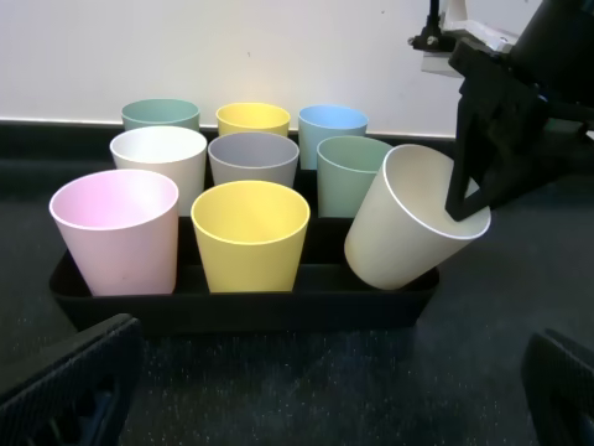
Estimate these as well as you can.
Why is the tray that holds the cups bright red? It isn't red; it's black.
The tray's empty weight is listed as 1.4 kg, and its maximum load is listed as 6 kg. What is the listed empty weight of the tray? 1.4 kg.
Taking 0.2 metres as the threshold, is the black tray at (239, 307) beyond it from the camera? Yes
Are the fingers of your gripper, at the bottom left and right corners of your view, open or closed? Open.
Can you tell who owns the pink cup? I can't tell who owns the pink cup from a photo.
